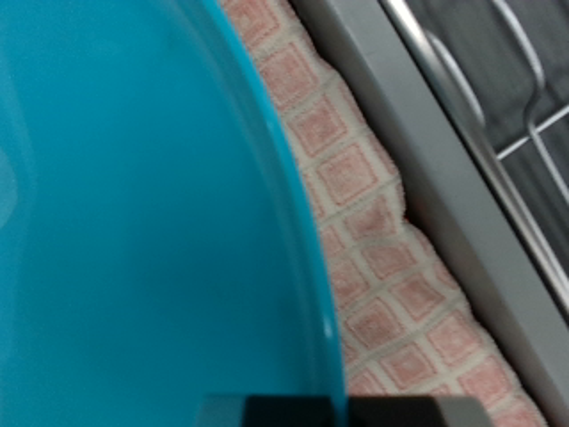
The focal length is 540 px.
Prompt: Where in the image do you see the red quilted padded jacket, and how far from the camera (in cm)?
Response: I don't see any red quilted padded jacket in this image.

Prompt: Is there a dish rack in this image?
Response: yes

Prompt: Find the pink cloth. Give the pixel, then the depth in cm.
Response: (x=383, y=232), 20.9 centimeters

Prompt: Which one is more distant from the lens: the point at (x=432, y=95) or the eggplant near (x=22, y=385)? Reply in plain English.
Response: I can't tell, because I don't see any eggplant.

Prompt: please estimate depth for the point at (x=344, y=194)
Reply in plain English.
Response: The distance between the lens and the point at (x=344, y=194) is 19.9 centimeters.

